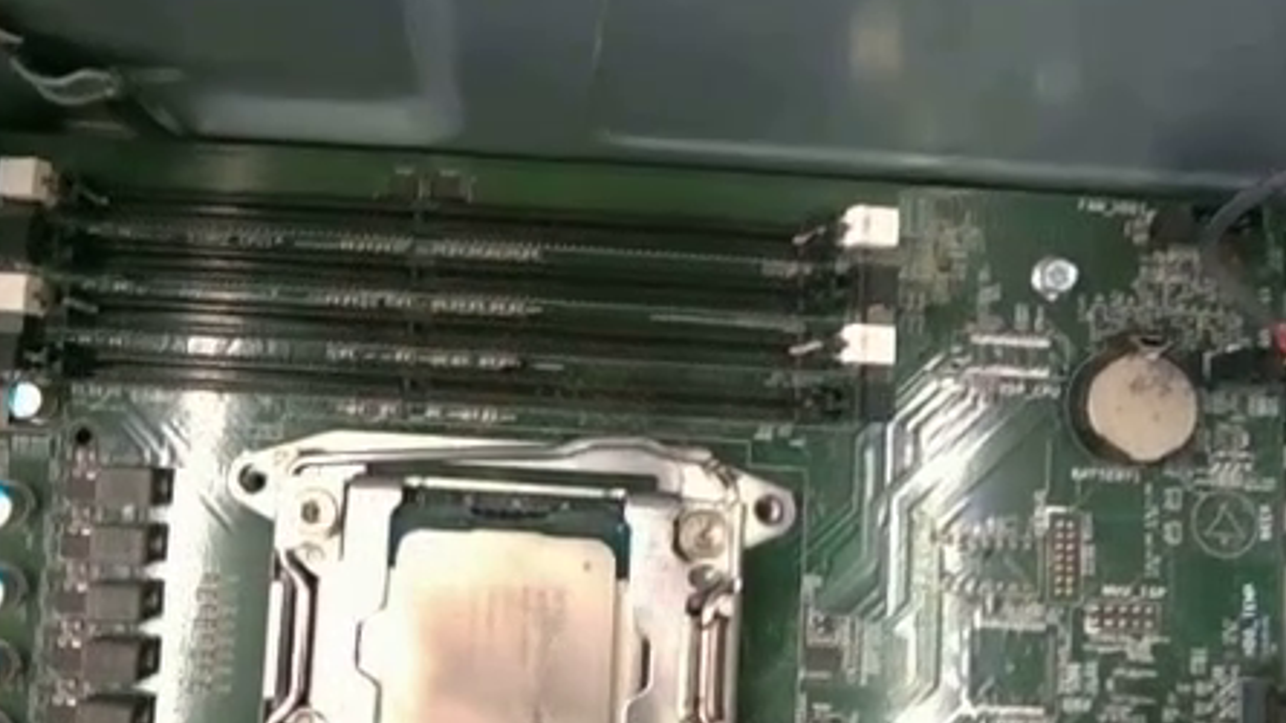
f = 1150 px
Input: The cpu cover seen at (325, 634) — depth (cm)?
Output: 20.1cm.
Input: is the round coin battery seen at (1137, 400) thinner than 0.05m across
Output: Yep.
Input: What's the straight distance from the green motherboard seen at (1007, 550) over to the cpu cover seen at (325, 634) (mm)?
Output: 124mm.
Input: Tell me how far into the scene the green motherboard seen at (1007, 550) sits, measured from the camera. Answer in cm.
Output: 20.9cm.
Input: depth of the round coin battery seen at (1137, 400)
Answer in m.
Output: 0.205m.
